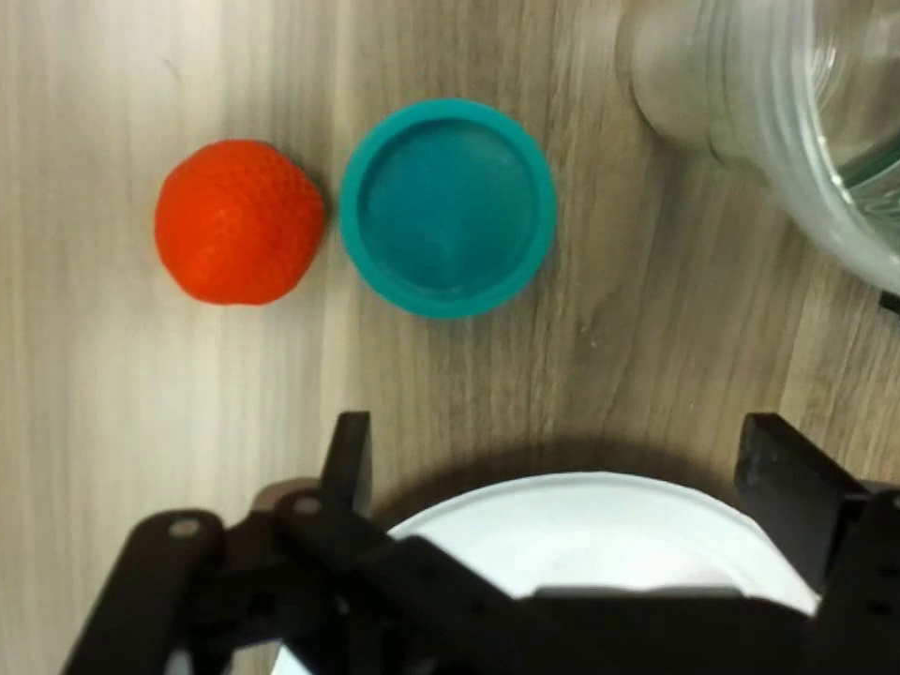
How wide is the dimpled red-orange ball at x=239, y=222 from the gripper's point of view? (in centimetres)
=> 4 cm, roughly.
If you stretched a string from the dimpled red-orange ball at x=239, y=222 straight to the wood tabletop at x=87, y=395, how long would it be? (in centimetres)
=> It's about 10 cm.
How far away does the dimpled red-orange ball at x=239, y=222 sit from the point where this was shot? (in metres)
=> The dimpled red-orange ball at x=239, y=222 sits about 0.17 m away.
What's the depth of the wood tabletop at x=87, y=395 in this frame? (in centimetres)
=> The wood tabletop at x=87, y=395 sits about 22 cm away.
